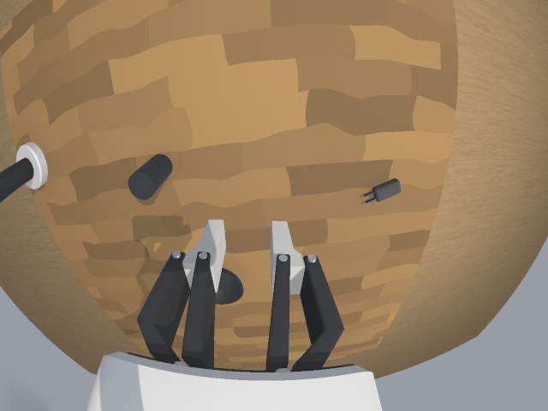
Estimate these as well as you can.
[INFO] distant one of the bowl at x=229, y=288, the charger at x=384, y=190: the bowl
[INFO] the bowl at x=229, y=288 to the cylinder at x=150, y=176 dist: 27 centimetres
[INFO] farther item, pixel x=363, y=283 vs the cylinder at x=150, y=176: pixel x=363, y=283
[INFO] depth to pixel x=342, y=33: 23 centimetres
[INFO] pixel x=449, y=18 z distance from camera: 20 centimetres
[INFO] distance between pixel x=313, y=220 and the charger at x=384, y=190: 12 centimetres
